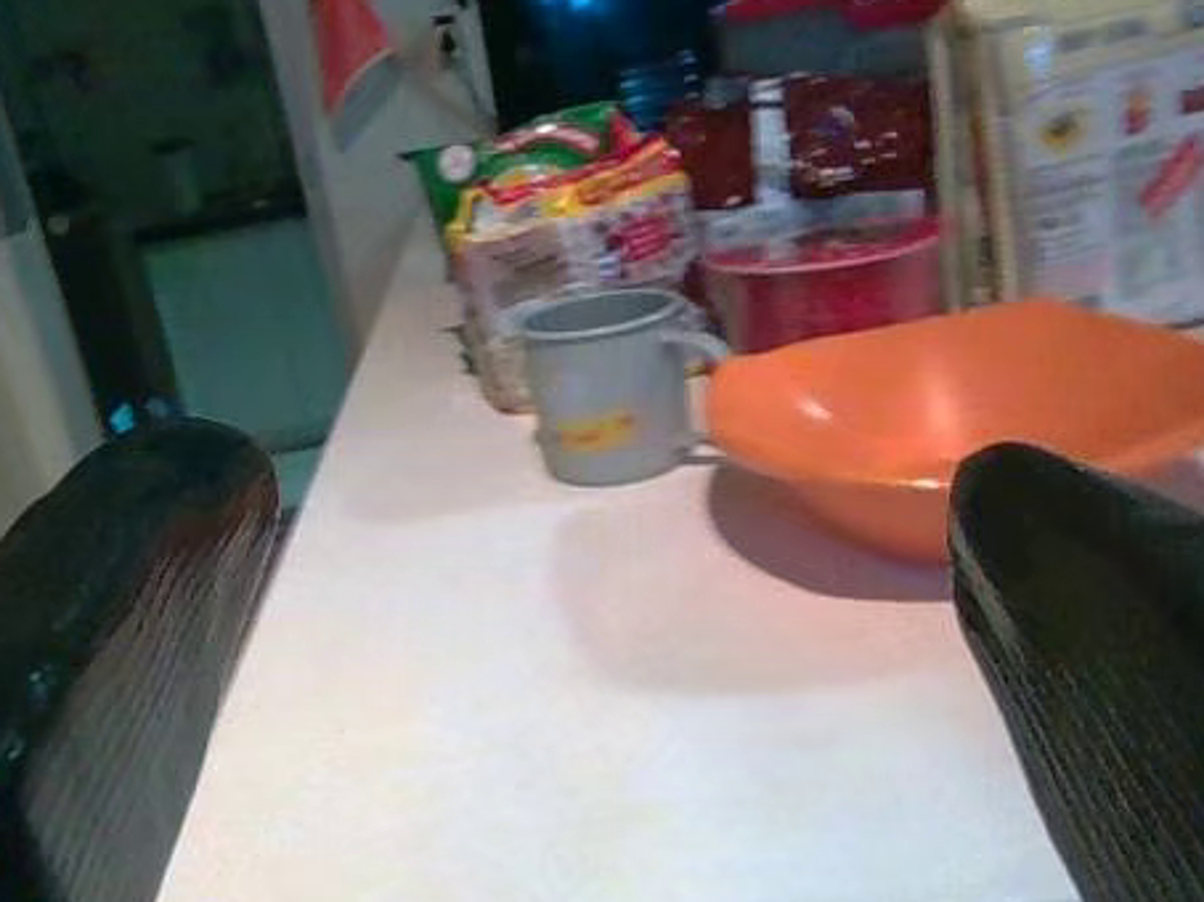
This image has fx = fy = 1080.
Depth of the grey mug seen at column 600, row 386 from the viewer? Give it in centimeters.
50.0 cm
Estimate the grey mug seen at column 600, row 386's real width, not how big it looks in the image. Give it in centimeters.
9.5 cm
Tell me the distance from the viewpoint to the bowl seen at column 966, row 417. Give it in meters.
0.457 m
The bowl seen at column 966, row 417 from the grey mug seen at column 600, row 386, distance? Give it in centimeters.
15.9 cm
